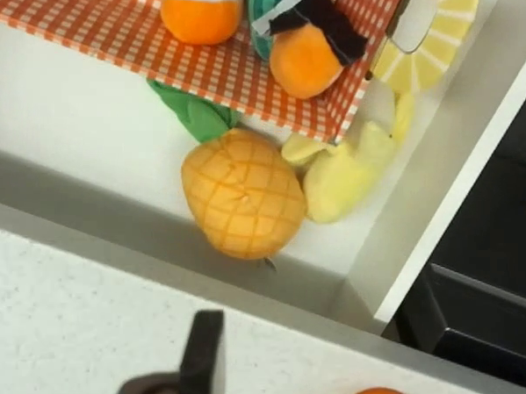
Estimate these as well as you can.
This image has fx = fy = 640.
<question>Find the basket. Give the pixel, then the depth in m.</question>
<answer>(116, 35), 0.407 m</answer>
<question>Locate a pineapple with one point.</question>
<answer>(244, 194)</answer>
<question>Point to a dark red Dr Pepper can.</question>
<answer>I'd need a view that shows the dark red Dr Pepper can, and this one doesn't.</answer>
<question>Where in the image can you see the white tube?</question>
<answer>I don't see the white tube anywhere in the frame.</answer>
